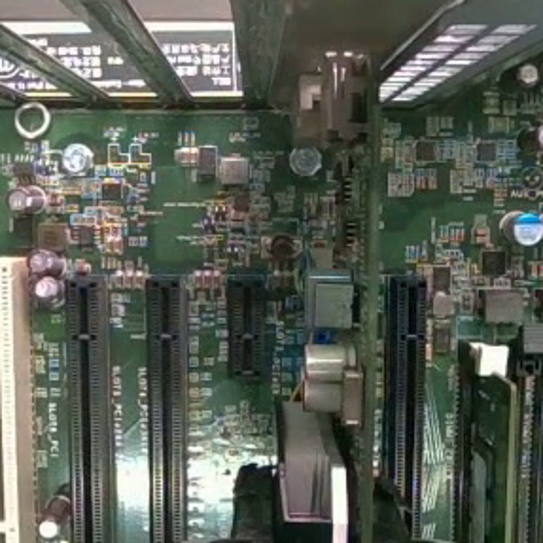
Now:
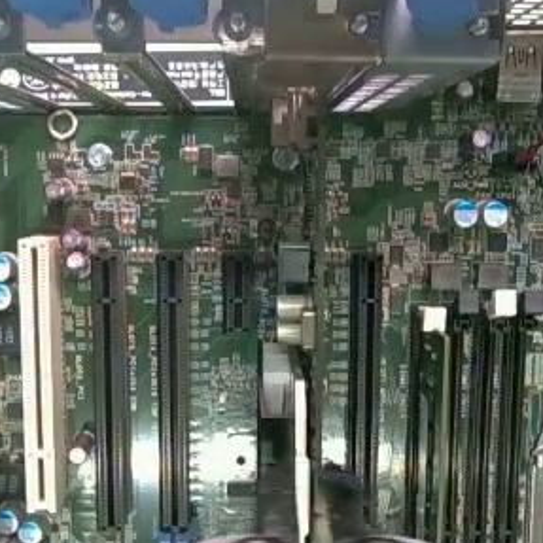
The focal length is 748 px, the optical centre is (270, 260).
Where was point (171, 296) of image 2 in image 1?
[164, 330]
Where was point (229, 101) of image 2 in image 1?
[237, 91]
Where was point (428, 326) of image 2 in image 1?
[485, 369]
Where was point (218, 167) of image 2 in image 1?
[223, 172]
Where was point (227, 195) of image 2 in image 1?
[234, 207]
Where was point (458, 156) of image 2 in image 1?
[517, 158]
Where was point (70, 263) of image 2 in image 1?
[40, 291]
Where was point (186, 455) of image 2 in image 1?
[183, 525]
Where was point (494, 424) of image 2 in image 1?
out of view
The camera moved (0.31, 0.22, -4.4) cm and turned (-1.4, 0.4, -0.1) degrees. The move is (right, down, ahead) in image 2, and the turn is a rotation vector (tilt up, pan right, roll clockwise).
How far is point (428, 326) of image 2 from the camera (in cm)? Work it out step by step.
In image 1: (485, 369)
Lens distortion: small
Corrected for the turn = (485, 369) rotated by (1.4, -0.4, 0.1) degrees = (478, 351)
Parallax in x = 478 - 428 = 50 px
Pixels from centre = 478 - 270 = 208 px
Depth = (focal length · move right - pixels from centre · move ahead) / parallax = (748 · 0.31 - 208 · (-4.4)) / 50 = (231.88 - (-915.2)) / 50 = 1147.08 / 50 = 22.9 cm
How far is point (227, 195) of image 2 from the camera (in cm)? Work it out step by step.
In image 1: (234, 207)
Lens distortion: small
Corrected for the turn = (234, 207) rotated by (1.4, -0.4, 0.1) degrees = (229, 189)
Parallax in y = 189 - 195 = -6 px, too small to triangulate
Estimated depth ≈ 23.6 cm
